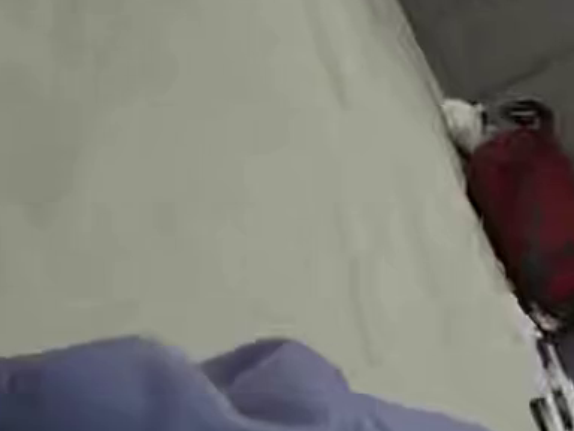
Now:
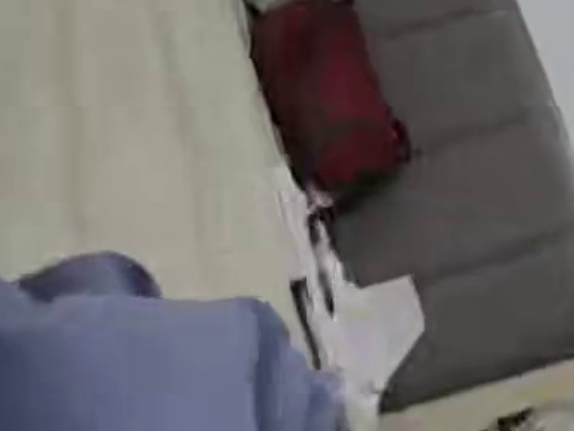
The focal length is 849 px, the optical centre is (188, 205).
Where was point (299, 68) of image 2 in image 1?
[513, 201]
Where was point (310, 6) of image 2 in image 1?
[514, 139]
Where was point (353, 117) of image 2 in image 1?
[568, 241]
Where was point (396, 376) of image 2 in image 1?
out of view
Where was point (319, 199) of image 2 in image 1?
[545, 323]
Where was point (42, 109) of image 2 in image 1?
[331, 263]
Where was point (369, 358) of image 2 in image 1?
out of view
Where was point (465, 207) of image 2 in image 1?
out of view
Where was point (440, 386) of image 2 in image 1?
out of view
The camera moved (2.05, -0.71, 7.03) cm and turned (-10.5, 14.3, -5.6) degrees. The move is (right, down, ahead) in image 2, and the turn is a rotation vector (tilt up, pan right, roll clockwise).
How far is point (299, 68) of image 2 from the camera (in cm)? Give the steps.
Same point in image 1: (513, 201)
Lens distortion: too large to triangulate
Depth ≈ 97.6 cm
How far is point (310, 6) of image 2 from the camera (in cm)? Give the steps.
Same point in image 1: (514, 139)
Lens distortion: too large to triangulate
Depth ≈ 101.6 cm
